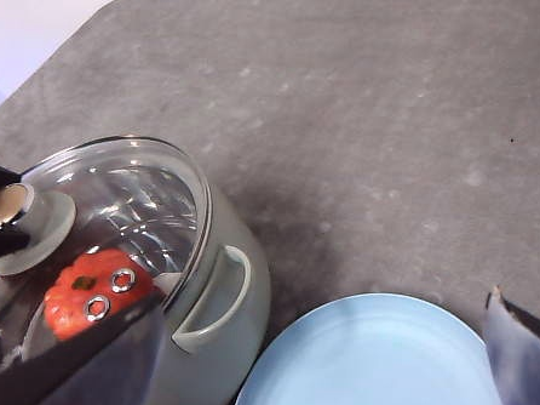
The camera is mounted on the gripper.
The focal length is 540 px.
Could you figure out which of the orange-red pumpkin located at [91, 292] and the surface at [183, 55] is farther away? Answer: The surface at [183, 55]
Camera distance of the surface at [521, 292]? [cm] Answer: Approximately 40.2 centimetres
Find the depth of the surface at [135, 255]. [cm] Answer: Approximately 52.3 centimetres
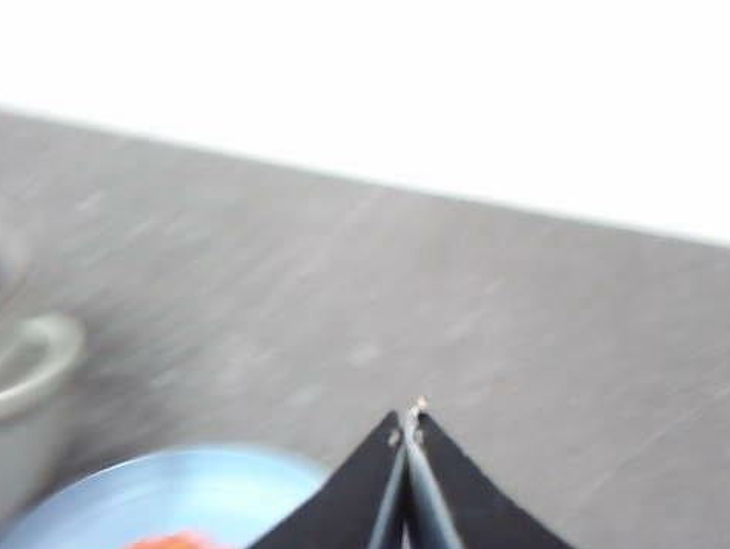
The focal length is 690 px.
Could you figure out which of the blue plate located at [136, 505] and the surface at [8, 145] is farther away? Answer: The surface at [8, 145]
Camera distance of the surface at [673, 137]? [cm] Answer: Approximately 69.7 centimetres
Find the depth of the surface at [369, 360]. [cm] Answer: Approximately 51.5 centimetres
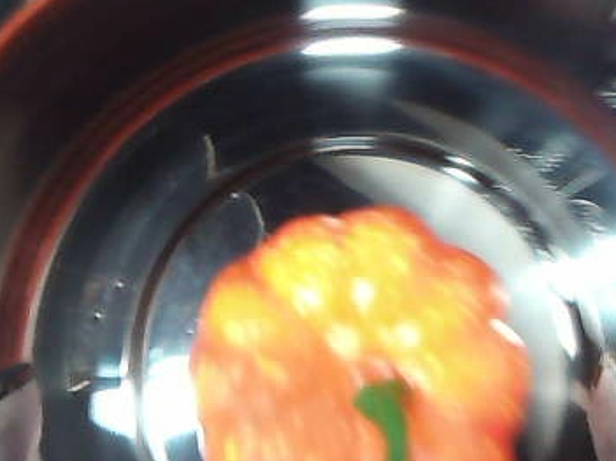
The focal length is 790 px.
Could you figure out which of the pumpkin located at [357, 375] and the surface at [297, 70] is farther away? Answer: The surface at [297, 70]
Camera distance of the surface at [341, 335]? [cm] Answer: Approximately 16.2 centimetres
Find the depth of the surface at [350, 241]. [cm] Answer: Approximately 17.1 centimetres
